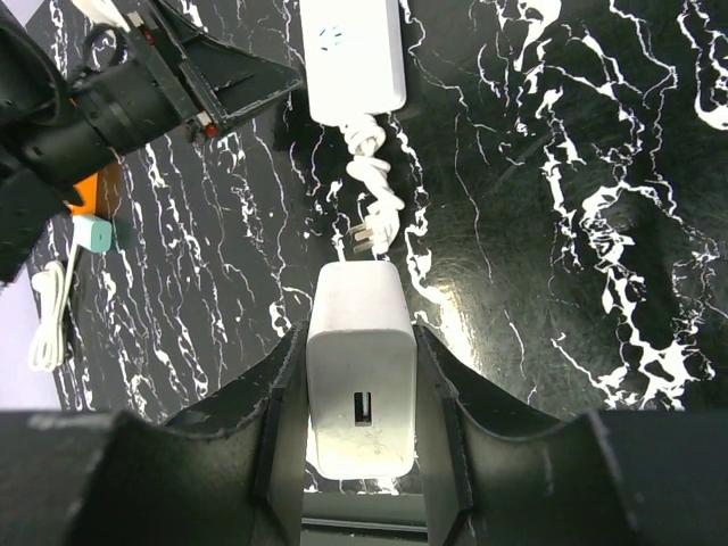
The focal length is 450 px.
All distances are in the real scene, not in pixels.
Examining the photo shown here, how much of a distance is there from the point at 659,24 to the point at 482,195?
0.146 m

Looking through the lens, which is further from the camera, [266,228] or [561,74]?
[266,228]

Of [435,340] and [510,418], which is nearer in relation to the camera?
[510,418]

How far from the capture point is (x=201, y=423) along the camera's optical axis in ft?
0.231

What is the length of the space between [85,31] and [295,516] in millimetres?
705

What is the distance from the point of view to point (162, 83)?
1.045ft

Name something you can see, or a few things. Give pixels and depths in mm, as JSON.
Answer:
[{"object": "white adapter plug", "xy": [362, 393], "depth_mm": 125}]

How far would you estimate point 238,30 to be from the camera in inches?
17.47

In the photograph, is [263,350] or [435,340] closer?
[435,340]

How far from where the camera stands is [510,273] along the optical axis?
1.096 feet

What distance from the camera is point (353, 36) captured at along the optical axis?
13.58 inches

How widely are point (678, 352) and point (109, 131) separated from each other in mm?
419

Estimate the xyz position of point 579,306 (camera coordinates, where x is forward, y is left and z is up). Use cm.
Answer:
(31.2, -14.8, -2.0)

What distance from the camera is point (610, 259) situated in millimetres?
298

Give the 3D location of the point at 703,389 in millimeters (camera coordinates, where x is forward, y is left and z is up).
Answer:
(280, -213, -71)

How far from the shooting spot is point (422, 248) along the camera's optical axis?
0.369 m

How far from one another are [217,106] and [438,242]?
19.8 centimetres

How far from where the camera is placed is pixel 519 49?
0.312 metres
